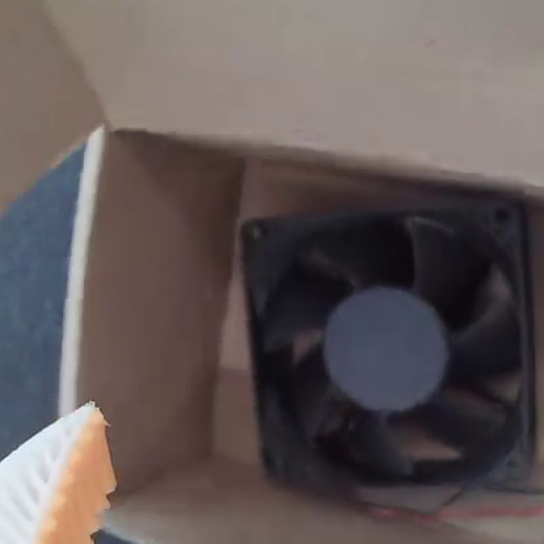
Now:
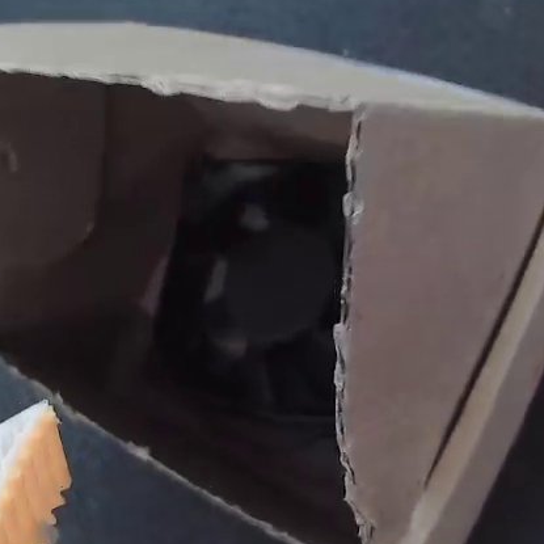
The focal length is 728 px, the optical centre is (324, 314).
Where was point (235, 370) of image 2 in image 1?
[352, 439]
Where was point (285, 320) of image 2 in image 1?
[405, 399]
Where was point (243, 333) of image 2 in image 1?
[357, 407]
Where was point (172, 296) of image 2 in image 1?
[267, 374]
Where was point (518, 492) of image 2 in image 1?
out of view
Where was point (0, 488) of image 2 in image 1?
on the gripper
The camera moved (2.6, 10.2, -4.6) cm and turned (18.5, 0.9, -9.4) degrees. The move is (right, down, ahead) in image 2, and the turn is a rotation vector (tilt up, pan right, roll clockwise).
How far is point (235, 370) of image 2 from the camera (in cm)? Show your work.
Match in image 1: (352, 439)
Lens distortion: small
Corrected for the turn = (352, 439) rotated by (-18.5, -0.9, 9.4) degrees = (299, 706)
Shift in y = 706 - 370 = 336 px
Pixels from centre = 706 - 314 = 392 px
Depth = (focal length · move down - pixels from centre · move ahead) / shift = (728 · 10.2 - 392 · (-4.6)) / 336 = (7425.6 - (-1803.2)) / 336 = 9228.8 / 336 = 27.5 cm
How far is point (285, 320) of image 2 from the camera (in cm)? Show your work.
Match in image 1: (405, 399)
Lens distortion: small
Corrected for the turn = (405, 399) rotated by (-18.5, -0.9, 9.4) degrees = (364, 667)
Shift in y = 667 - 320 = 347 px
Pixels from centre = 667 - 314 = 353 px
Depth = (focal length · move down - pixels from centre · move ahead) / shift = (728 · 10.2 - 353 · (-4.6)) / 347 = (7425.6 - (-1623.8)) / 347 = 9049.4 / 347 = 26.1 cm
